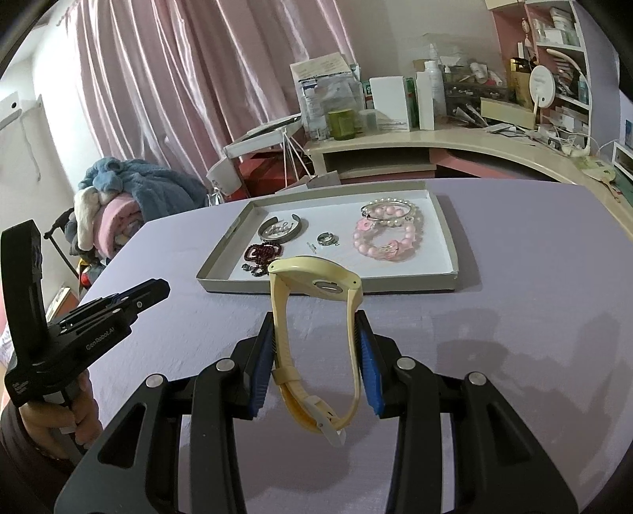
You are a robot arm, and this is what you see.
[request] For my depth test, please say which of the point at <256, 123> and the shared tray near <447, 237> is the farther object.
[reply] The point at <256, 123>.
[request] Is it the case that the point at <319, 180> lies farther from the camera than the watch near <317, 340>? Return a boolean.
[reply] True
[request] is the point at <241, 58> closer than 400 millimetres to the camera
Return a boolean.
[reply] False
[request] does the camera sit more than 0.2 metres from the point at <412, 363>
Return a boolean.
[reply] False
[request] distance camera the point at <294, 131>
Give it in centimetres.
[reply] ~67.3 centimetres.
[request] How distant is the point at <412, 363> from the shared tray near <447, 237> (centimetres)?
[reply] ~20.9 centimetres.
